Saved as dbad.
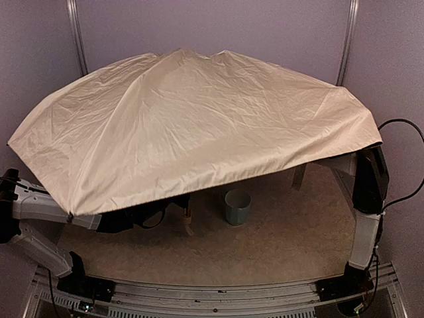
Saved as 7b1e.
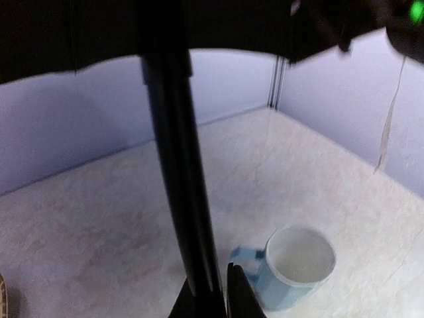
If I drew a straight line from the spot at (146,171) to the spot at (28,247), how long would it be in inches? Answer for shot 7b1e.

11.8 inches.

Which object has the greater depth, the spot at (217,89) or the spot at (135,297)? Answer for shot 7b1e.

The spot at (217,89).

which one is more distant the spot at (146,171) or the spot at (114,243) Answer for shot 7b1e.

The spot at (146,171).

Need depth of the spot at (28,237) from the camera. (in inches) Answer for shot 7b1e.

12.8 inches.

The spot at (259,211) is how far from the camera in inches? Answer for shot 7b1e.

16.5 inches.

